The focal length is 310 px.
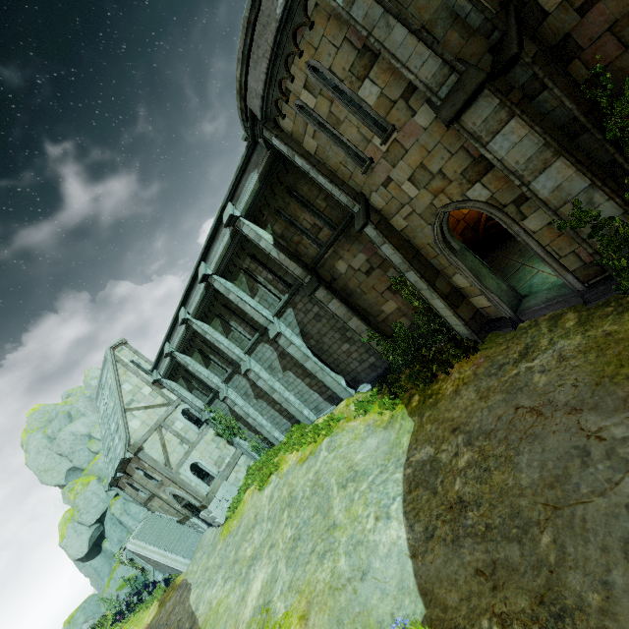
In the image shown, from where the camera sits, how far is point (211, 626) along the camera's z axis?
12164 mm

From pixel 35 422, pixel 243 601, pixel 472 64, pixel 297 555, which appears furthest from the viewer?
pixel 35 422

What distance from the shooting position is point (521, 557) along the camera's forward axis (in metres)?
5.05

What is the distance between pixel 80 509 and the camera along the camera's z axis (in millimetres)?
27922

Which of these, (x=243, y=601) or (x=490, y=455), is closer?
(x=490, y=455)

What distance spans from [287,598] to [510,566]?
258 inches

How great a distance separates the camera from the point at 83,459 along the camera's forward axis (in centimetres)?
3116

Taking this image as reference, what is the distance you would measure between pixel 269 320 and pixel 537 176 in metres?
11.8

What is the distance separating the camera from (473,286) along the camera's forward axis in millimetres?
9383

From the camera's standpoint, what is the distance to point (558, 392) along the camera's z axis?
21.2ft

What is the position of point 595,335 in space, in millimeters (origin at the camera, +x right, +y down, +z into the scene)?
(6061, 456, 6793)

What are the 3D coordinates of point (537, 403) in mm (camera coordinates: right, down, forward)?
(4758, 1901, 6723)

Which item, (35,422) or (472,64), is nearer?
(472,64)

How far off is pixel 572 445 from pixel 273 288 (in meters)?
12.0

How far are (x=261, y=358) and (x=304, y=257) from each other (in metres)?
6.92

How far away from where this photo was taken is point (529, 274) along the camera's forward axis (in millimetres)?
10383

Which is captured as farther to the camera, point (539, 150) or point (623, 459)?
point (539, 150)

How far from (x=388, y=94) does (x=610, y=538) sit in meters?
8.91

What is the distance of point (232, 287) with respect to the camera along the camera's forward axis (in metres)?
15.5

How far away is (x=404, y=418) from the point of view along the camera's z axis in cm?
1072

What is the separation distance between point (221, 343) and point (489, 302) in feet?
44.5

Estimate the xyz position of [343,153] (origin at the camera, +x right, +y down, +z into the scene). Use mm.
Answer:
(808, -4479, 8766)

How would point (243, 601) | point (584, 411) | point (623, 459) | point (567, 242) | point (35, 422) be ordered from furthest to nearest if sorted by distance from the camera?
1. point (35, 422)
2. point (243, 601)
3. point (567, 242)
4. point (584, 411)
5. point (623, 459)
